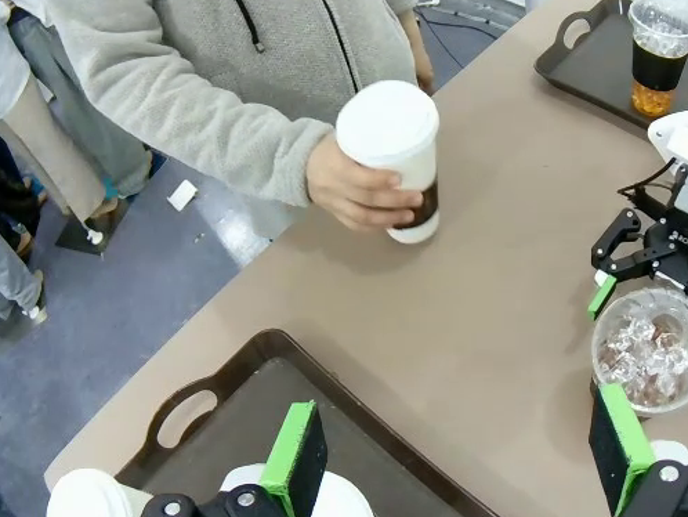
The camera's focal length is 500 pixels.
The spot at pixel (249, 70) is 161 mm above the table.
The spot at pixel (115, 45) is 278 mm above the table.
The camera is 473 mm above the table.
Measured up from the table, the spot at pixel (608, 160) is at 0 mm.
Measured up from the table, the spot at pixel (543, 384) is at 0 mm.
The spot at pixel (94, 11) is 318 mm above the table.
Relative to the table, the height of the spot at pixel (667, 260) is 97 mm.
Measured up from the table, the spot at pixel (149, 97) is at 226 mm.
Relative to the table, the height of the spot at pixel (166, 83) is 226 mm.
